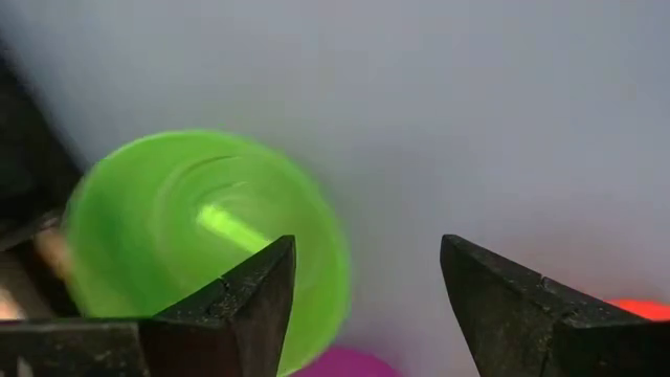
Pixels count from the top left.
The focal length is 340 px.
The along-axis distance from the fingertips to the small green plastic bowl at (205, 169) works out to 69 millimetres.
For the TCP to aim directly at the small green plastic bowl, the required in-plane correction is 78 millimetres to the left and 8 millimetres up.
